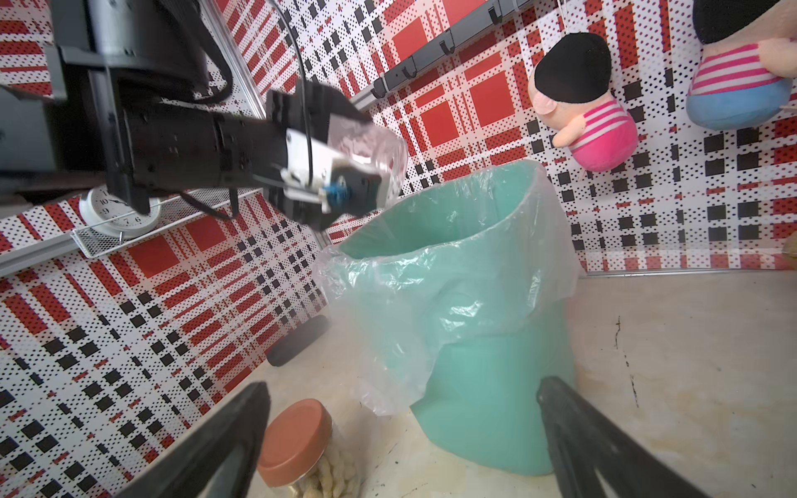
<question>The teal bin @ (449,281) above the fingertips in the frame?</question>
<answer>Yes.</answer>
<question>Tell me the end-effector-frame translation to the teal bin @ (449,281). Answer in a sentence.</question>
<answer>The gripper should go 1.3 inches right, 0.9 inches down and 4.1 inches forward.</answer>
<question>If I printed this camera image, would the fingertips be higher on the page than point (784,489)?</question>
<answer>Yes.</answer>
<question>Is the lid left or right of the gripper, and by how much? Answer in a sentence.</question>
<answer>With respect to the gripper tips, the lateral displacement of the lid is 4.5 inches left.</answer>
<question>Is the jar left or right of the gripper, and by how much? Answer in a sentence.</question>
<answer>With respect to the gripper tips, the lateral displacement of the jar is 3.9 inches left.</answer>
